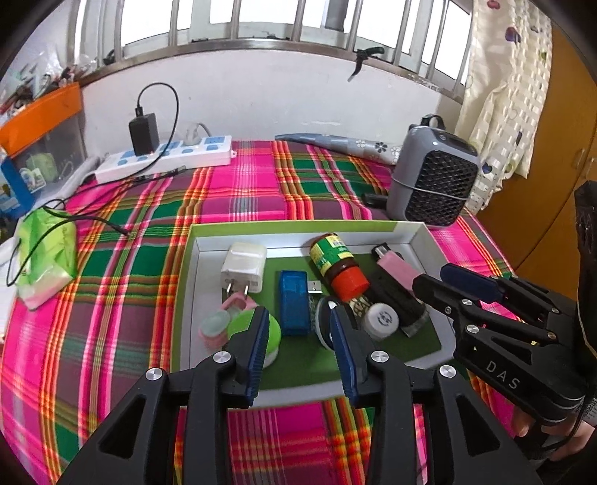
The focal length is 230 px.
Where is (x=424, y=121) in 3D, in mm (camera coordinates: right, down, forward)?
(161, -169, 224)

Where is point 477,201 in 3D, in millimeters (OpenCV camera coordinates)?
(749, -220, 728)

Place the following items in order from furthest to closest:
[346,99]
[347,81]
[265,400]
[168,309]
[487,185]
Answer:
[487,185] → [346,99] → [347,81] → [168,309] → [265,400]

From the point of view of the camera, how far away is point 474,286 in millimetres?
137

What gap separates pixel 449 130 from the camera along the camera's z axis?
58.4 centimetres

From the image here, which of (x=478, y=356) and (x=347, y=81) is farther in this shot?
(x=347, y=81)

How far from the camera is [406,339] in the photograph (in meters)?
0.172

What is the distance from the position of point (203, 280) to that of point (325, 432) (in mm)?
156

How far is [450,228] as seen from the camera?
11.70 inches

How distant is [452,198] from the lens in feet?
0.759

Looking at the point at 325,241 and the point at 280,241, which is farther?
the point at 280,241

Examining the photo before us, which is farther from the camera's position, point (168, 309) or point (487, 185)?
point (487, 185)

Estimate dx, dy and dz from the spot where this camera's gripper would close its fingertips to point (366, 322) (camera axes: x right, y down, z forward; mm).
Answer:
(53, 17, 34)

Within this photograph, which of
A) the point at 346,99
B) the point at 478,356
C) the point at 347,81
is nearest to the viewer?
the point at 478,356

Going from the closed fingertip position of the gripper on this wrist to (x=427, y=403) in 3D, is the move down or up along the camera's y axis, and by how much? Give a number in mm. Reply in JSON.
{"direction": "down", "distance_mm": 21}

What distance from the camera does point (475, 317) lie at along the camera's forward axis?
0.093 m

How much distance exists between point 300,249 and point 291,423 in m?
0.154

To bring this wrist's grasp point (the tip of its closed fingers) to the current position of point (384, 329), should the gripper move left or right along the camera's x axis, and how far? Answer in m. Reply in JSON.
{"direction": "right", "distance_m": 0.065}

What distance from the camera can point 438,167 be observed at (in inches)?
8.05

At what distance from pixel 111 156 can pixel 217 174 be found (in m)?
0.237

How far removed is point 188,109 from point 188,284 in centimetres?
45.5

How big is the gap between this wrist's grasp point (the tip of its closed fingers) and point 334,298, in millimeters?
51

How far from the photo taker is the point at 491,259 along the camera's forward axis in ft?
0.867

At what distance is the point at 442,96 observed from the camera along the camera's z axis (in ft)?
1.602

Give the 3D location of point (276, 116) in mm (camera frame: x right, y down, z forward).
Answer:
(-51, -328, 480)

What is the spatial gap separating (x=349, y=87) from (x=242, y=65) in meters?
0.266

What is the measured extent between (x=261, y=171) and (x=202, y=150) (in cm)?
10.3
